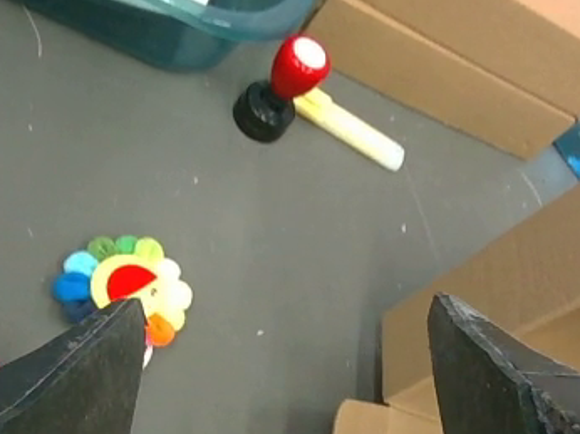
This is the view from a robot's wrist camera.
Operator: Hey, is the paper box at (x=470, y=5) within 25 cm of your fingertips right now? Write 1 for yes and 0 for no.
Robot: 0
